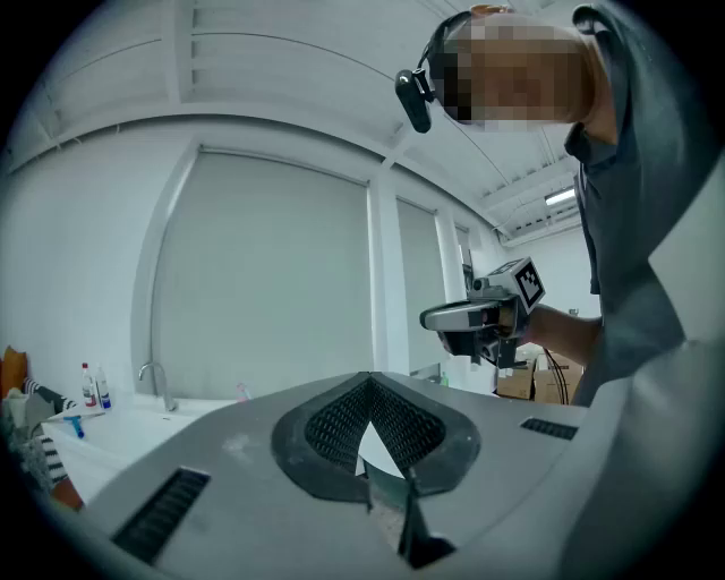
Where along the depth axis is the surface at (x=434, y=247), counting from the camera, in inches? roughly 77.8in
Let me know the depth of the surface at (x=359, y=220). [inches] roughly 59.1in
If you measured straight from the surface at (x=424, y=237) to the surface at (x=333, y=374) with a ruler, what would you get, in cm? roughly 172.0cm
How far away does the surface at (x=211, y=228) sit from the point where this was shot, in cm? roughly 89.1cm
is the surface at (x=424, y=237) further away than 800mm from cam yep
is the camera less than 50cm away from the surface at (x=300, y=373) nope
